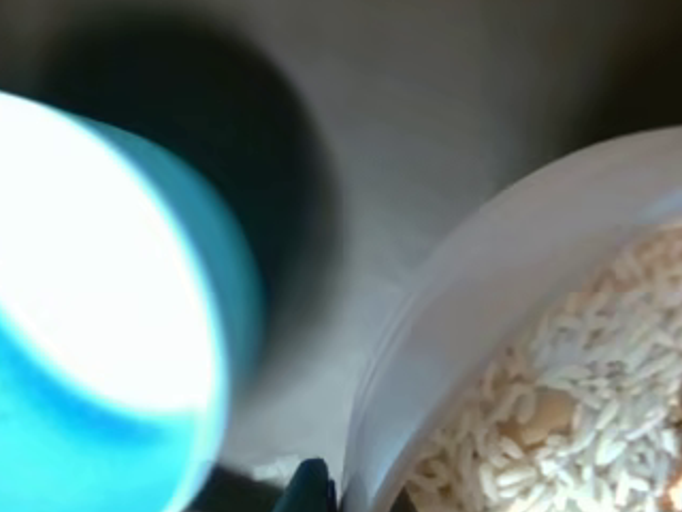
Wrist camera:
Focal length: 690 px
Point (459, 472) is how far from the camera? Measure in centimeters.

Roughly 12 cm.

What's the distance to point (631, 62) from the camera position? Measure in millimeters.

150 mm.

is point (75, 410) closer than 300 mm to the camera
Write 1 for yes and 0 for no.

1

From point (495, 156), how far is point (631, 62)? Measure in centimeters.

I'd say 3 cm.

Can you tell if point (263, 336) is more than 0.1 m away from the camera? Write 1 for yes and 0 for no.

1

